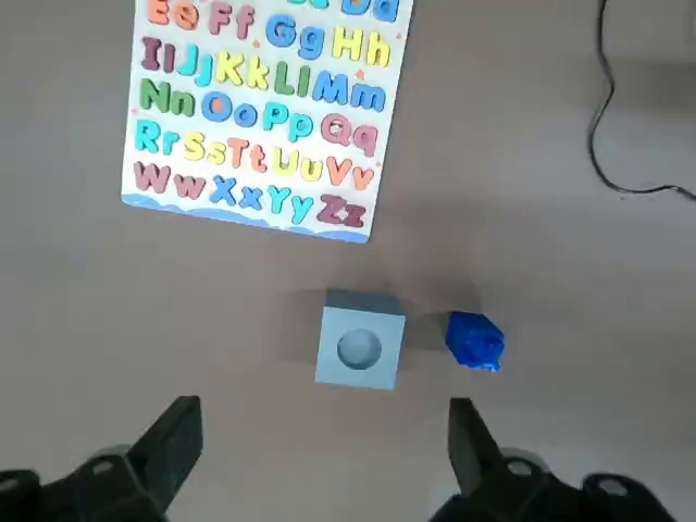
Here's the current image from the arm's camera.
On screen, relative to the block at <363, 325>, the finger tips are lower.
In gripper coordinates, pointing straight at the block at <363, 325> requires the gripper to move down.
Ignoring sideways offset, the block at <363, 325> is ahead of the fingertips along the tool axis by 30.4 centimeters.
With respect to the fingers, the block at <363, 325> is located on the right.
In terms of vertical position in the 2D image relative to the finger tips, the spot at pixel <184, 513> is further down.
